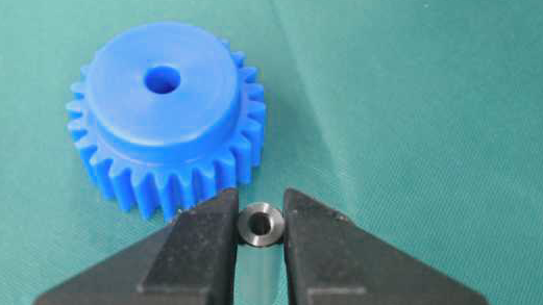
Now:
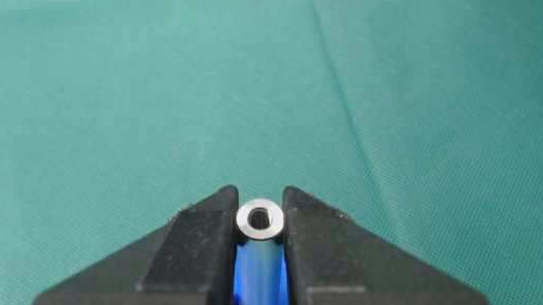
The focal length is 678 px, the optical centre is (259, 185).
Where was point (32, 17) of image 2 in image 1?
out of view
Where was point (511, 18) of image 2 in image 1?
out of view
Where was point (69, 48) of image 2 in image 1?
out of view
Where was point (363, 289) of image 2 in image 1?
on the gripper
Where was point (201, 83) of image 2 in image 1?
out of view
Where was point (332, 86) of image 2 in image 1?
out of view
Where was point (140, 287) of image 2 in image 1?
on the gripper
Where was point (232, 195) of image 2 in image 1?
on the gripper
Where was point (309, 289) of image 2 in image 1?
on the gripper
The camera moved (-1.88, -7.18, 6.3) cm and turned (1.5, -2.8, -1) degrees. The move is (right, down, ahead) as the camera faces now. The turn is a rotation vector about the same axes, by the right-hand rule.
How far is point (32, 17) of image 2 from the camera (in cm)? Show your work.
Match in image 1: out of view, so can't triangulate
Estimated depth ≈ 31.6 cm
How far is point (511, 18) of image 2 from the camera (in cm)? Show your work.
Match in image 1: out of view, so can't triangulate
Estimated depth ≈ 31.4 cm
